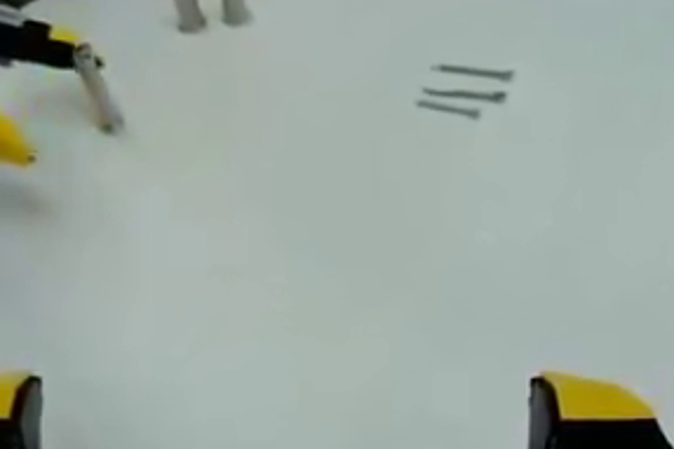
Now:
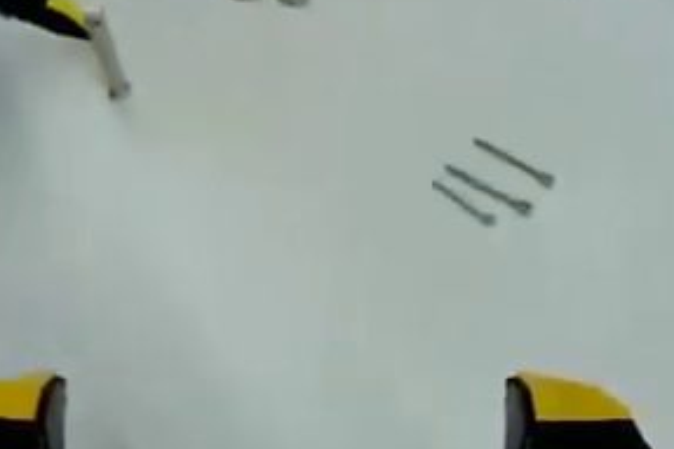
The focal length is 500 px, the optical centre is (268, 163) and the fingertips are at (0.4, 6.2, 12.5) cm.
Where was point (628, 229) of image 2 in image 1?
[586, 89]
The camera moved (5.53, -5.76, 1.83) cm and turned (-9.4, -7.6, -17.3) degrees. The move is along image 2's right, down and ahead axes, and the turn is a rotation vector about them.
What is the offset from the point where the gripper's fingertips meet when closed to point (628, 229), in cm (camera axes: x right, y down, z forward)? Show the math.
In image 1: (586, 89)
Lens distortion: too large to triangulate
Estimated depth ~ 22.3 cm
Right of the camera ~ 19.9 cm
Down from the camera ~ 3.6 cm
From the fingertips = (right, down, depth) - fingertips = (19.9, 3.6, 22.3) - (0.4, 6.2, 12.5) = (19.5, -2.6, 9.8) cm
If I closed now, would that point be between the fingertips? no
